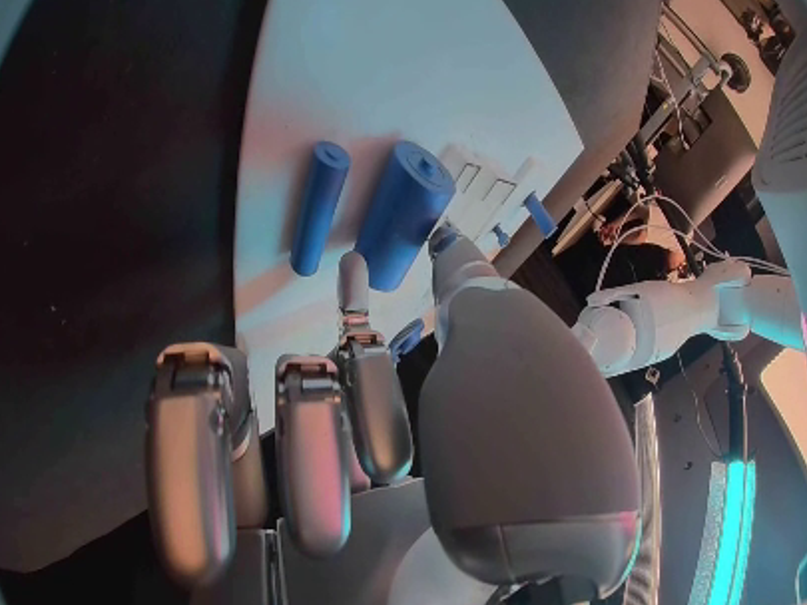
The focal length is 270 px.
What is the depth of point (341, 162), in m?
0.09
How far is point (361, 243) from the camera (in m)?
0.13
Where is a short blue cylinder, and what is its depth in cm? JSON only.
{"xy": [329, 164], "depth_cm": 8.3}
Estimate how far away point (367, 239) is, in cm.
12.7
